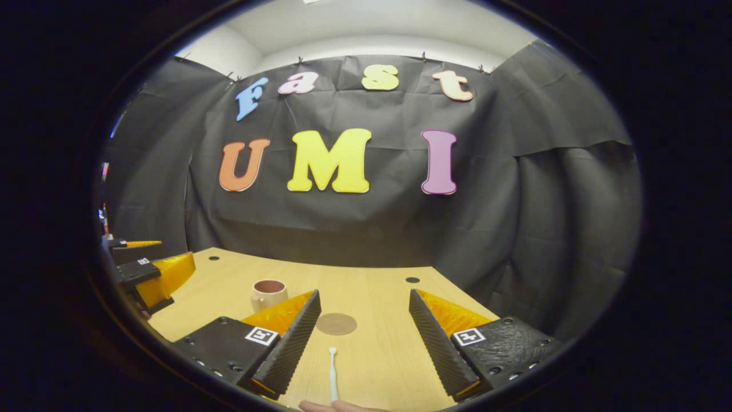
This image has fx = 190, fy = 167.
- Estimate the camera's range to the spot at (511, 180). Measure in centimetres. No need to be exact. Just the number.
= 66
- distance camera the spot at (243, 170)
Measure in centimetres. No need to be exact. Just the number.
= 77
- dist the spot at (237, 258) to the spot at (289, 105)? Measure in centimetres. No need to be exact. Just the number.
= 93
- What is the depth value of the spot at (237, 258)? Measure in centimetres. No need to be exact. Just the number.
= 69
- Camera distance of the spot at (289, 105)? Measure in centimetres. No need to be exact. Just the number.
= 76
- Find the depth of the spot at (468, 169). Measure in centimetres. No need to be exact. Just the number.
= 70
